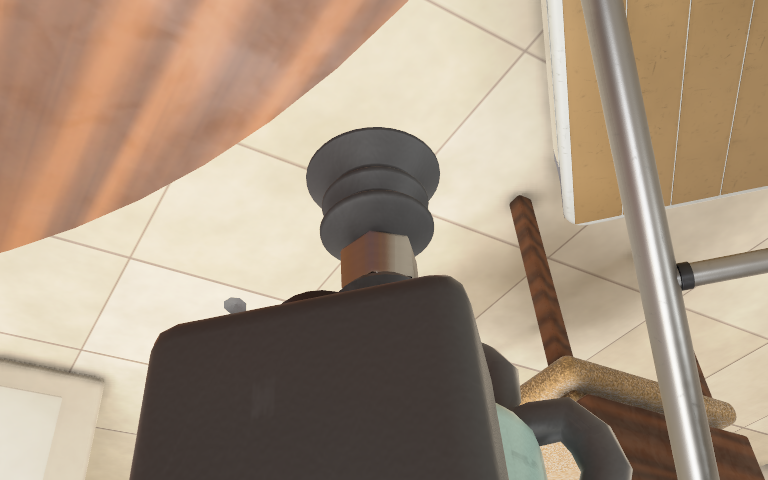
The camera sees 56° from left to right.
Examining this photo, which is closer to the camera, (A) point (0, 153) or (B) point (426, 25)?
(A) point (0, 153)

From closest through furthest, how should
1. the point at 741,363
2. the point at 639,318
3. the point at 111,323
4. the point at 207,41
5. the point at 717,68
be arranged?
the point at 207,41 → the point at 717,68 → the point at 111,323 → the point at 639,318 → the point at 741,363

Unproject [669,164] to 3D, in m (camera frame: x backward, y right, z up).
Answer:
(-1.365, 0.539, 0.142)

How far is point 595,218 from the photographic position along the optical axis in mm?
1472

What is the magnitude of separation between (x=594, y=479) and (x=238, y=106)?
1.253ft

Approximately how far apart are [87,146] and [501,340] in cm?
174.7

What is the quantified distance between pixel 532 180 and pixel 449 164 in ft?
0.64

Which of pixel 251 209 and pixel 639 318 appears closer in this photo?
pixel 251 209

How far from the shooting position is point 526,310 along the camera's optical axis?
1972 mm

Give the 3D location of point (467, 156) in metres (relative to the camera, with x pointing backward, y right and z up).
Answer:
(-1.510, 0.174, 0.174)

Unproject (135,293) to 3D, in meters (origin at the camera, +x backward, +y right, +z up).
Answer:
(-1.796, -0.617, -0.133)

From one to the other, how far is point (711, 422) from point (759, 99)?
653 mm

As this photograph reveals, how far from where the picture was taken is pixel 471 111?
1417mm

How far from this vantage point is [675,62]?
1.18 metres

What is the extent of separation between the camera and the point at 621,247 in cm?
178.4

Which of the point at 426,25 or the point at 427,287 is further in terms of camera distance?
the point at 426,25

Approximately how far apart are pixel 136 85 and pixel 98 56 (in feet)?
0.09

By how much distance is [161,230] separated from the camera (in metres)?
1.62

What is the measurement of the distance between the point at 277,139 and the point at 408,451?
1415mm

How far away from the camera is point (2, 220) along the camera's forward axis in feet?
1.64

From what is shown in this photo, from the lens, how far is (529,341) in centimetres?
209.8

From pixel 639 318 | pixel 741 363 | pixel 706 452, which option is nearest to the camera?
pixel 706 452

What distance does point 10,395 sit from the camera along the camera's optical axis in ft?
6.31
